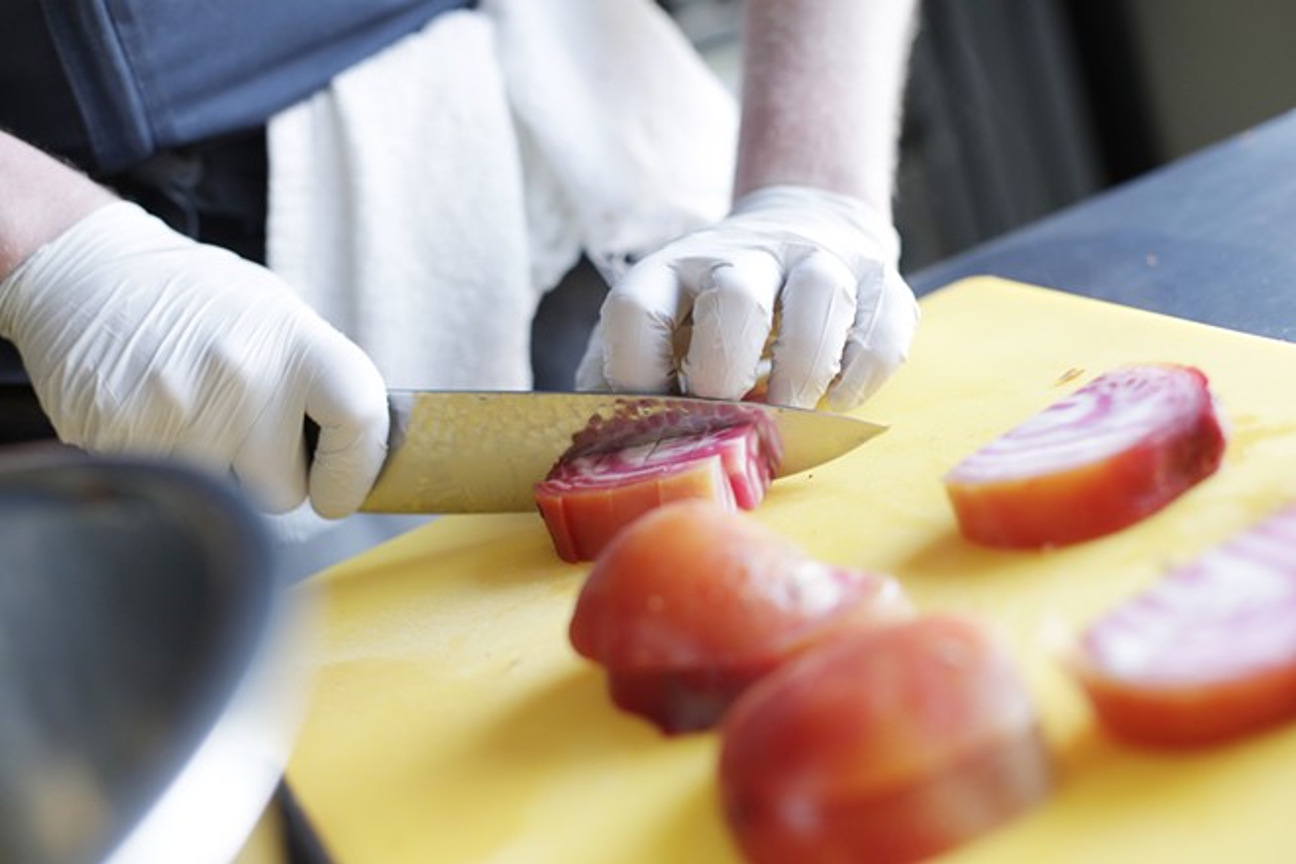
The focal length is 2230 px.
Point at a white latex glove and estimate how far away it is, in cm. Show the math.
Position in the image: (743, 305)
Edges: (590, 344), (904, 281)
Apparent size = sqrt((904 - 590)^2 + (344 - 281)^2) = 320 px
Physical size: about 10.5 cm
Depth = focal length * physical size / apparent size = 2230 * 10.5 / 320 = 73.2 cm
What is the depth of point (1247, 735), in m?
0.54
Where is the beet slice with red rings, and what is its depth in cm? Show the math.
Position in the image: (1092, 460)
Edges: (959, 519), (1216, 407)
Apparent size = sqrt((1216 - 959)^2 + (519 - 407)^2) = 280 px
Physical size: about 7.9 cm
Depth = focal length * physical size / apparent size = 2230 * 7.9 / 280 = 62.9 cm
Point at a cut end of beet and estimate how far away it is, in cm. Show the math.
Position in the image: (650, 484)
Edges: (540, 513), (770, 450)
Apparent size = sqrt((770 - 540)^2 + (513 - 450)^2) = 238 px
Physical size: about 7.3 cm
Depth = focal length * physical size / apparent size = 2230 * 7.3 / 238 = 68.4 cm
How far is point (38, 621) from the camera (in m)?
0.57
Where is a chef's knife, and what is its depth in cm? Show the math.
Position in the image: (550, 427)
Edges: (389, 454), (884, 427)
Apparent size = sqrt((884 - 389)^2 + (454 - 427)^2) = 496 px
Physical size: about 15.9 cm
Depth = focal length * physical size / apparent size = 2230 * 15.9 / 496 = 71.5 cm
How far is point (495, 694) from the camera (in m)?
0.63
